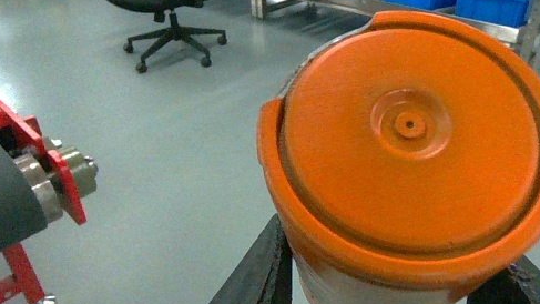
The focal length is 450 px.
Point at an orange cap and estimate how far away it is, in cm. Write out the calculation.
Position in the image: (414, 170)
Edges: (325, 45), (486, 280)
Size in the image = sqrt((486 - 325)^2 + (280 - 45)^2) = 285 px
Real size ≈ 4.1 cm
Distance from the camera = focal length * real size / size in the image = 450 * 4.1 / 285 = 6.5 cm
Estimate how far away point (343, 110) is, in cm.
6.6
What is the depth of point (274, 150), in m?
0.065
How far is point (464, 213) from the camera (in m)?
0.061
